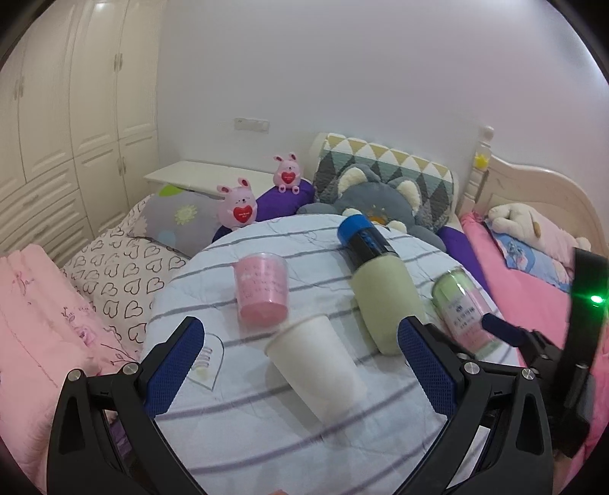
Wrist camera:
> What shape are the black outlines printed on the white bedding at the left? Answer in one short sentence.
They are heart-shaped.
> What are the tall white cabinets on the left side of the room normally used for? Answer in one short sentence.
They are normally used for storing clothes and other belongings.
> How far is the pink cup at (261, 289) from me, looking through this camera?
Approximately 24 centimetres.
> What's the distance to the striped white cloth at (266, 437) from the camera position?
The striped white cloth at (266, 437) sits about 16 centimetres away.
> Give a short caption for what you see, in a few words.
Gripper over cups in a bedroom
